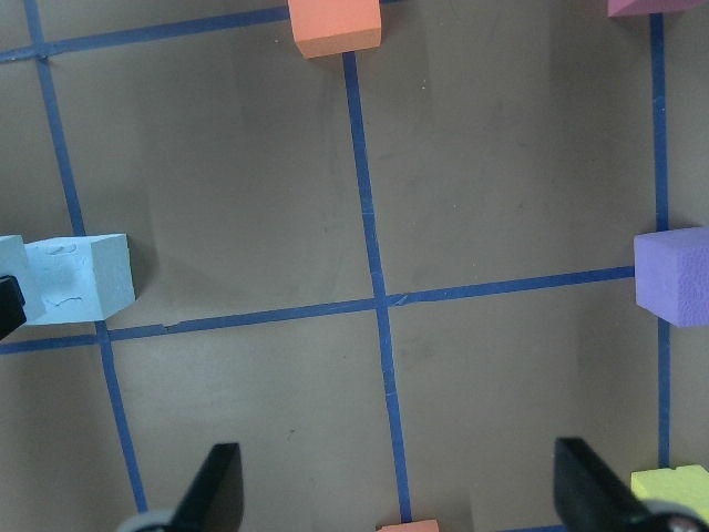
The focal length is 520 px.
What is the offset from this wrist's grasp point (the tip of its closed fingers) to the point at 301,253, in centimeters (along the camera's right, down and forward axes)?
(-5.7, -6.8, 26.9)

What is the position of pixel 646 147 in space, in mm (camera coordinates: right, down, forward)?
(228, -93, 405)

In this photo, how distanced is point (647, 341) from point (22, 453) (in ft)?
1.864

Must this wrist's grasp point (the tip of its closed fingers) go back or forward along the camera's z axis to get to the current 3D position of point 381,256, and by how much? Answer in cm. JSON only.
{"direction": "forward", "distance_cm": 26.8}

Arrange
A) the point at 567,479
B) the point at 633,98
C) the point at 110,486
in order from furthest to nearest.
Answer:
the point at 110,486 → the point at 633,98 → the point at 567,479

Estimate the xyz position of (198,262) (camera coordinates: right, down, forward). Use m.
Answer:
(-0.133, -0.003, 0.433)

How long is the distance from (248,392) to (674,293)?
34.8 cm

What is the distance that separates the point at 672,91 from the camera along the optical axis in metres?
0.396

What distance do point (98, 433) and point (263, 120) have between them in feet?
1.044

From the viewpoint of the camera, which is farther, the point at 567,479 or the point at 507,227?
the point at 507,227

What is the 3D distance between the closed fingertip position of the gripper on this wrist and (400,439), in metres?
0.317

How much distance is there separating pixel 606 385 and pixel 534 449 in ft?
0.278

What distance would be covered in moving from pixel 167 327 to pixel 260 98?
0.685 ft

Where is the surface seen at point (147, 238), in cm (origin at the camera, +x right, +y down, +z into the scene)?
(-17.4, -2.3, 43.0)

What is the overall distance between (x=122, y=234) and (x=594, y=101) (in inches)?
15.40

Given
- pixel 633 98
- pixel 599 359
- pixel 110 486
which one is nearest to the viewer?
pixel 633 98

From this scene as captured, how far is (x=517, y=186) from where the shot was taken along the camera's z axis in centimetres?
41.4

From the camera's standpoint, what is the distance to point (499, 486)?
46.8cm

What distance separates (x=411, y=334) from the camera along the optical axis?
441mm

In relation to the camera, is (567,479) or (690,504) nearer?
(567,479)

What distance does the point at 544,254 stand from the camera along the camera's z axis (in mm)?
424

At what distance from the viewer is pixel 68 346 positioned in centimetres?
45.1

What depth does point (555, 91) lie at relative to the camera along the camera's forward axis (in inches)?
15.69

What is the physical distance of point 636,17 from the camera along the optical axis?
386 mm

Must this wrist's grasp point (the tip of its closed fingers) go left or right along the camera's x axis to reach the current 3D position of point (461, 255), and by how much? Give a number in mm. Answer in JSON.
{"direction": "right", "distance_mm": 75}

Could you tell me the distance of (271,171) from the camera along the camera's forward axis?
0.416 metres
